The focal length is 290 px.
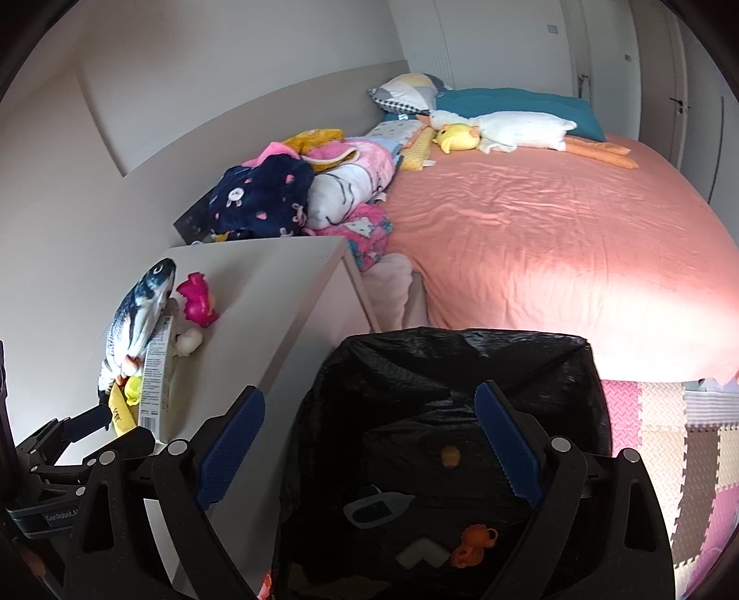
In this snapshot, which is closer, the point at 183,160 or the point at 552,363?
the point at 552,363

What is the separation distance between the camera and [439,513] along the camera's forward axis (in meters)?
0.331

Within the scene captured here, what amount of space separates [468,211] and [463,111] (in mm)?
931

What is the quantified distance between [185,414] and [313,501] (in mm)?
176

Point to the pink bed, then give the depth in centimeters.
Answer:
(554, 259), 60.6 centimeters

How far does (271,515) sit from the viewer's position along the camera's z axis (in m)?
0.251

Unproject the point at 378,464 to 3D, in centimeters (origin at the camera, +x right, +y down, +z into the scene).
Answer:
(1.3, 24.7, 40.8)

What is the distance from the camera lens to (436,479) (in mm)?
371

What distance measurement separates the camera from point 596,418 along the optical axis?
19.7cm

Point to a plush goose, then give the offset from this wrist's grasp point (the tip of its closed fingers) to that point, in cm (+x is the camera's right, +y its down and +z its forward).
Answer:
(517, 129), offset (69.0, -88.3, 86.4)

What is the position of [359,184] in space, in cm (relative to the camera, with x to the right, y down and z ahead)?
(-3.2, -35.8, 74.8)

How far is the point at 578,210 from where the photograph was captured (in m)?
0.691

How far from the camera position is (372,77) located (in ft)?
4.293

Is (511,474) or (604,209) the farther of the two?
(604,209)

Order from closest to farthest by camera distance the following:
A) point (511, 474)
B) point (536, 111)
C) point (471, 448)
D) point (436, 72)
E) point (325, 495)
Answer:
point (511, 474) < point (325, 495) < point (471, 448) < point (536, 111) < point (436, 72)

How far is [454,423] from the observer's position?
422 mm

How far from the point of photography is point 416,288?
0.708m

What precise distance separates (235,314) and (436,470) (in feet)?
1.194

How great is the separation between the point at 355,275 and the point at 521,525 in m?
0.441
